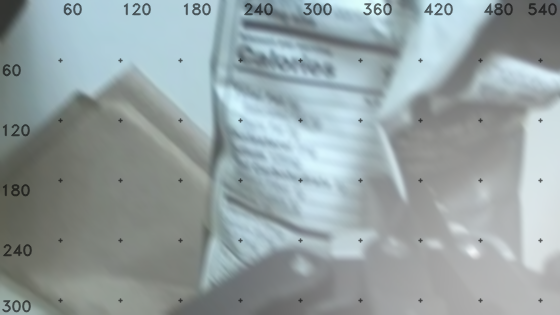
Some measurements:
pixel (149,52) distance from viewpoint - 9.8 inches.
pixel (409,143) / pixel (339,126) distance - 0.7 inches.
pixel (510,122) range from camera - 6.0 inches.
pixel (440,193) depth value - 6.2 inches.
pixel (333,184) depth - 6.4 inches.
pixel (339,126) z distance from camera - 6.2 inches.
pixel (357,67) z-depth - 5.9 inches.
